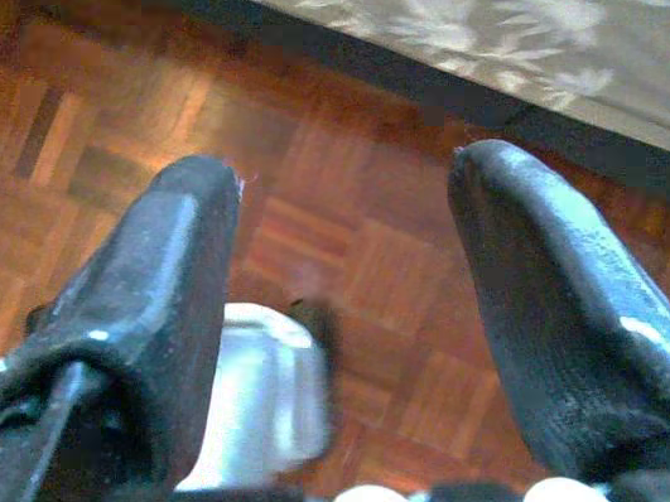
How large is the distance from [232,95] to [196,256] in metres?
0.65

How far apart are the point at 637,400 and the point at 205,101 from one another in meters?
0.69

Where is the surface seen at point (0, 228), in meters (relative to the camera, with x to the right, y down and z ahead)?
(-0.454, -0.030, 0.680)

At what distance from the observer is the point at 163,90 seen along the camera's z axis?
0.68m

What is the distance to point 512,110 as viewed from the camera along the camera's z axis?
0.56m

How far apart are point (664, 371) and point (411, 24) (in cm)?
43.7

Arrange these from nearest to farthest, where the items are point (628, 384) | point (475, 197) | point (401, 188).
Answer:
point (628, 384)
point (475, 197)
point (401, 188)

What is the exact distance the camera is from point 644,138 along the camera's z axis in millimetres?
494

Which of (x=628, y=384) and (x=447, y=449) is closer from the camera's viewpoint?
(x=628, y=384)

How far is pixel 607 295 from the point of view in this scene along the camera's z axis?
58 mm

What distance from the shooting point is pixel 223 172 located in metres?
0.09

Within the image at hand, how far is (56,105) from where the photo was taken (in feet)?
2.24

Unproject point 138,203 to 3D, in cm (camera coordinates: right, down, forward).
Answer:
(-2.7, -0.7, 6.9)

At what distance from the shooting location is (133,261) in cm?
6.1

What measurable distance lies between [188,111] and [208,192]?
650 mm

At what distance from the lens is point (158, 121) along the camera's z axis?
2.222 ft

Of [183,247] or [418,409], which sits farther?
[418,409]

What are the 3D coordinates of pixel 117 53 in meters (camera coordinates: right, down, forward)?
(-0.295, -0.269, 0.676)

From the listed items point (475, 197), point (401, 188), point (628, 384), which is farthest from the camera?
point (401, 188)

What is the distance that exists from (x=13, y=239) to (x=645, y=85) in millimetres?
761

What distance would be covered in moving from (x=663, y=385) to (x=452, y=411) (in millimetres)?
679

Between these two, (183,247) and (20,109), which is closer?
(183,247)

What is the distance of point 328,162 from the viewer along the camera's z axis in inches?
26.46
